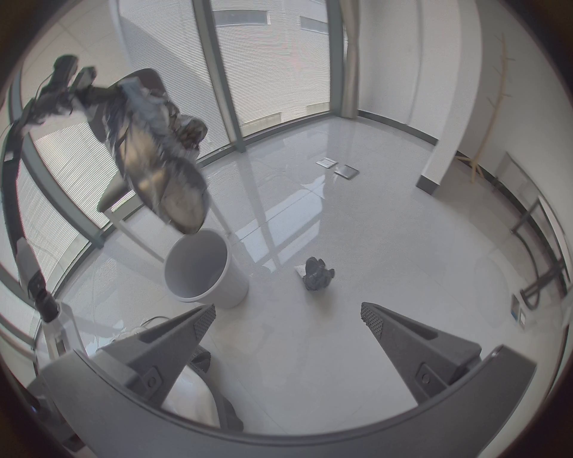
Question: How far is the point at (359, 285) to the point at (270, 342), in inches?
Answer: 14.4

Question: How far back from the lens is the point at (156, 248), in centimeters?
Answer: 70.7

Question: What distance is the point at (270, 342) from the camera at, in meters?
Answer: 0.435

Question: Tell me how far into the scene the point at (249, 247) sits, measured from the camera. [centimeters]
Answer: 66.4

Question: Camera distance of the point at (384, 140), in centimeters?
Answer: 124.3

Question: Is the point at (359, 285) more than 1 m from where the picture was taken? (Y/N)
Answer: N

